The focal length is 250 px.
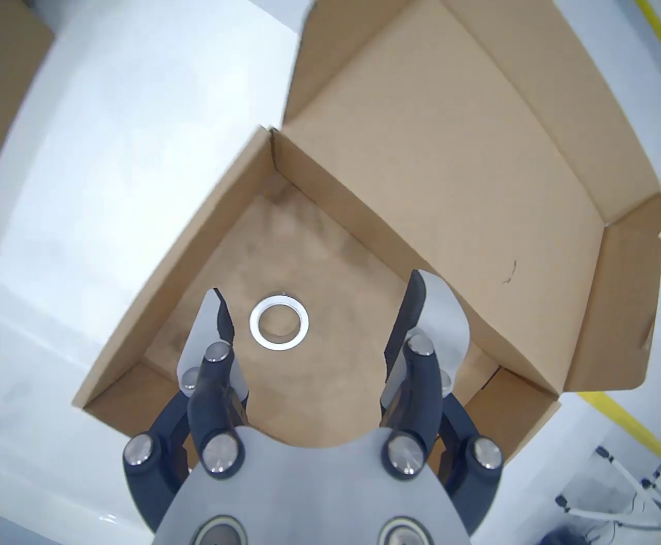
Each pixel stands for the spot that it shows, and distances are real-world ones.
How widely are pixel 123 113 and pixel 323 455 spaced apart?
0.852 feet

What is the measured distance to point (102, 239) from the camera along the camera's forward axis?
19.7 centimetres

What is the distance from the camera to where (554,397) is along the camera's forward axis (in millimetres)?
209

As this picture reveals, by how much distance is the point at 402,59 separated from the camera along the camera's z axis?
15.5cm

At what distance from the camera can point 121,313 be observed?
0.690 ft

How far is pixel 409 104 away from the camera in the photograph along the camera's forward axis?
157 mm

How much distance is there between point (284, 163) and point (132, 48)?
157 millimetres

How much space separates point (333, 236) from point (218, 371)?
15.2cm

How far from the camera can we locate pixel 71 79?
0.171 meters

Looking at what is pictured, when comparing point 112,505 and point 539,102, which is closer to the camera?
point 539,102

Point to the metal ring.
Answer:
[280,320]

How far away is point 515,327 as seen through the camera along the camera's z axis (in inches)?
7.28

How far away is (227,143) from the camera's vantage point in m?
0.197

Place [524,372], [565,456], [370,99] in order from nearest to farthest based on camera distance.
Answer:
1. [370,99]
2. [524,372]
3. [565,456]

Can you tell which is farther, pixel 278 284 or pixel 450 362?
pixel 278 284

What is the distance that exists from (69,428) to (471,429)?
35.0 cm

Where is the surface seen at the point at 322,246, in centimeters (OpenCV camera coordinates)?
(-0.3, -1.7, 21.4)

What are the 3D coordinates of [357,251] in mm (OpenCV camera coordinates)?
(28, -12, 219)
